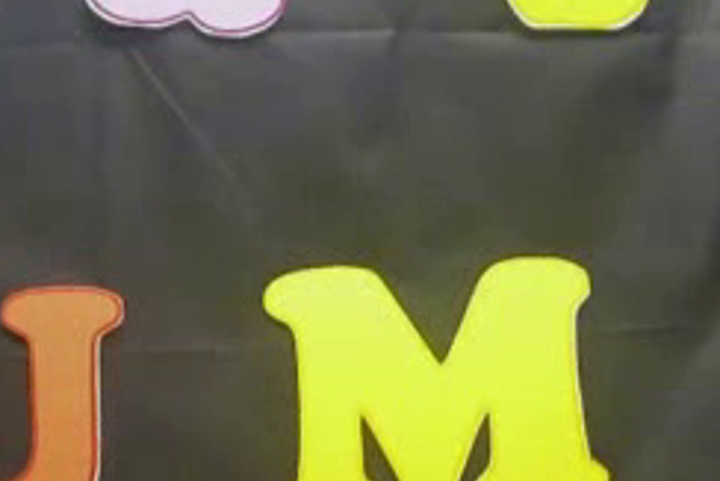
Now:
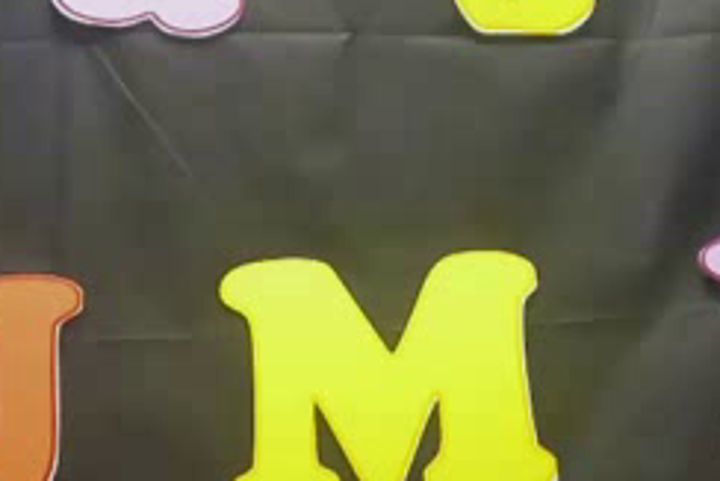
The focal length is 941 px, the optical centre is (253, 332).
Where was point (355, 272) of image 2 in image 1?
[402, 280]
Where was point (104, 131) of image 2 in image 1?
[142, 135]
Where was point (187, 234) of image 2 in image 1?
[229, 241]
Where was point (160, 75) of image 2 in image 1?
[199, 76]
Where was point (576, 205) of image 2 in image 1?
[630, 207]
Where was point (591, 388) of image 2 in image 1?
[644, 398]
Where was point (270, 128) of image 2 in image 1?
[313, 130]
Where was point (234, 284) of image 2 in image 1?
[278, 293]
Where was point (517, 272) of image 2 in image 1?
[569, 279]
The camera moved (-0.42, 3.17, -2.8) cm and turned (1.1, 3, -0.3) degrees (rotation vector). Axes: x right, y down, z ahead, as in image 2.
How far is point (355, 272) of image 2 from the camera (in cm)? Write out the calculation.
Same point in image 1: (402, 280)
Lens distortion: too large to triangulate
Estimated depth ≈ 100.5 cm
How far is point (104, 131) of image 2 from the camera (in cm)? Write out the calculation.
Same point in image 1: (142, 135)
Lens distortion: too large to triangulate
Estimated depth ≈ 102.2 cm
